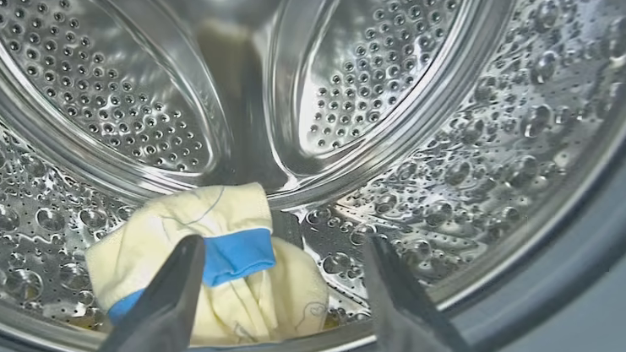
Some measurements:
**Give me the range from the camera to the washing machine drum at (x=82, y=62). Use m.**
0.384 m

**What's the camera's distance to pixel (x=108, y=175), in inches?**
17.0 in

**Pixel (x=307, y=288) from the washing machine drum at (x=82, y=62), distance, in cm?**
30.0 cm

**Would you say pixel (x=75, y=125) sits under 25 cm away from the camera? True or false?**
false

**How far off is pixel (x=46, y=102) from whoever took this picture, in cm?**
38.9 cm

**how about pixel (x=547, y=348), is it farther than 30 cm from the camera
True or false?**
false

